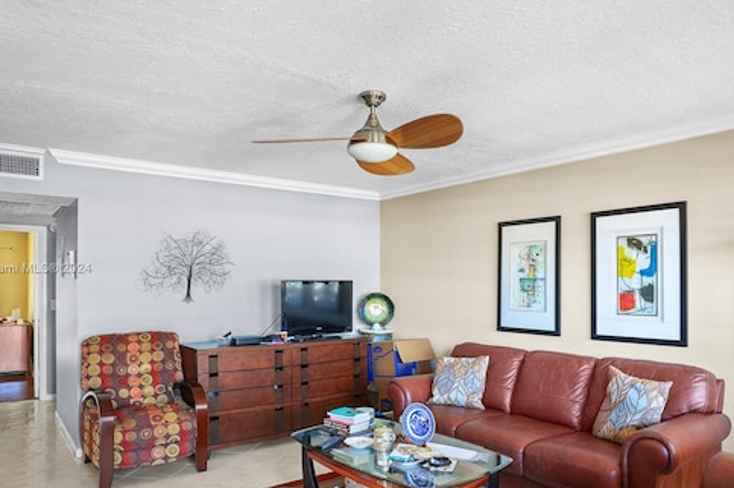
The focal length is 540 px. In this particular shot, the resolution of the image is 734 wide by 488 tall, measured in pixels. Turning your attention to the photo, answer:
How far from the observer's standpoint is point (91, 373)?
163 inches

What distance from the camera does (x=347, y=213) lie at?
6.09 m

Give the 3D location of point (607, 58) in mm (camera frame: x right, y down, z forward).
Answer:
(1143, -878, 2574)

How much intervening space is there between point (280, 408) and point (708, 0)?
4.16 m

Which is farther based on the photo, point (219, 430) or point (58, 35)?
point (219, 430)

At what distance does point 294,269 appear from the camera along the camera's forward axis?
5.66 metres

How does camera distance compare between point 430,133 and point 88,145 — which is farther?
point 88,145

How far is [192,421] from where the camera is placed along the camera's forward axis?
4018mm

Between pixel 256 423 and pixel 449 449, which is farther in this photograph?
pixel 256 423

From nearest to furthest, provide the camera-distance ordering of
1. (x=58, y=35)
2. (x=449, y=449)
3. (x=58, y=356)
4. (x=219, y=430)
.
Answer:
1. (x=58, y=35)
2. (x=449, y=449)
3. (x=219, y=430)
4. (x=58, y=356)

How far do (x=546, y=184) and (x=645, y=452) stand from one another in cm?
241

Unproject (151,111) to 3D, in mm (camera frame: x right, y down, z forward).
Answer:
(-1322, -807, 3396)

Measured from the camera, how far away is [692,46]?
244cm

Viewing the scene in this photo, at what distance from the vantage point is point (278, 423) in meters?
4.76

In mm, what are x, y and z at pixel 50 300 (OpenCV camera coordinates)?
(-3657, 660, 6340)

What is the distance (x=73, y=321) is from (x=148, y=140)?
5.63ft

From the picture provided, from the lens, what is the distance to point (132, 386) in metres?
4.27

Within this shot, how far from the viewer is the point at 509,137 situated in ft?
12.9

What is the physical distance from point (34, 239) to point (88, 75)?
4922 millimetres

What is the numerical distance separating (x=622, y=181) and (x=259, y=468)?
3487 mm

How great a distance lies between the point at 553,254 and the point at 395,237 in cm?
208

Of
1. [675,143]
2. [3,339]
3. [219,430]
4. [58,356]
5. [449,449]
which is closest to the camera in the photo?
[449,449]

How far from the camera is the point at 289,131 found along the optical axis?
376cm
